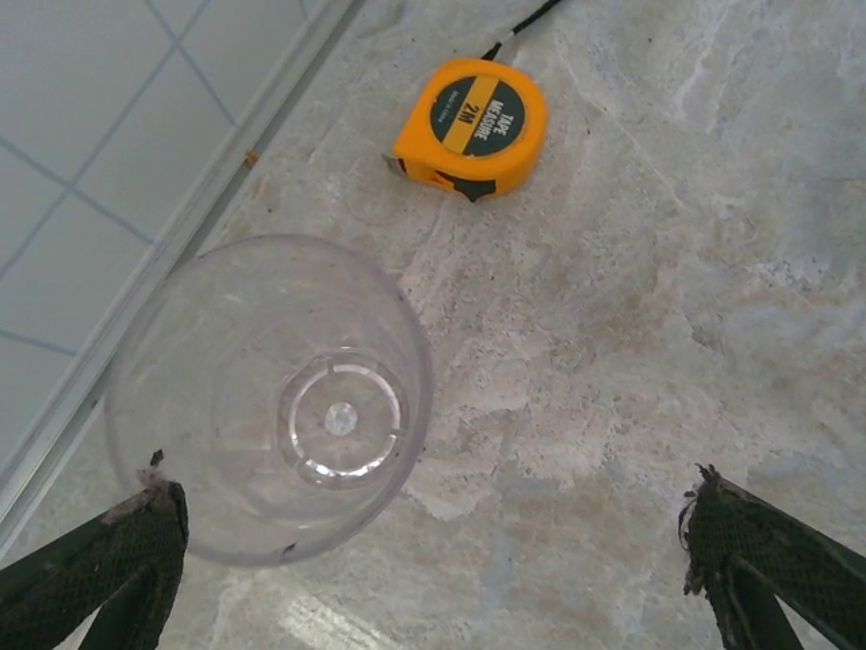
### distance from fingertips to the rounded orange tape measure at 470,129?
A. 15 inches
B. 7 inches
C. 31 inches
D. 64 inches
B

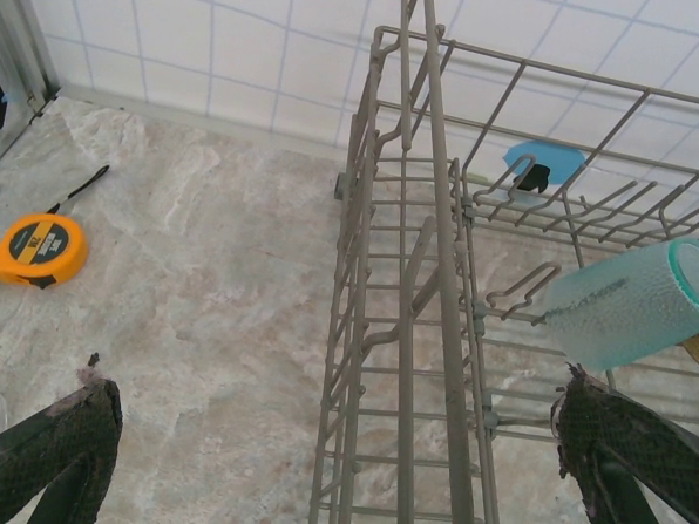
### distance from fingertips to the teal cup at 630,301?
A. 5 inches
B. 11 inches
B

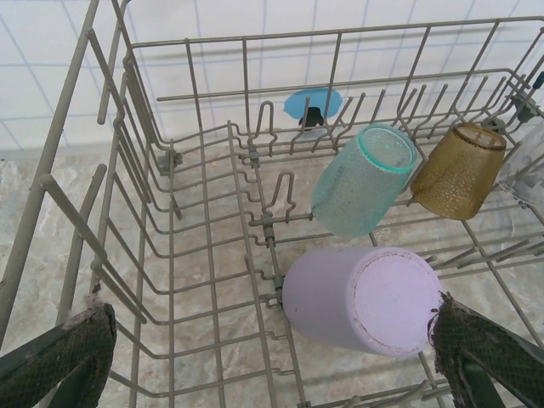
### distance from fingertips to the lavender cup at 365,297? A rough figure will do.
4 inches

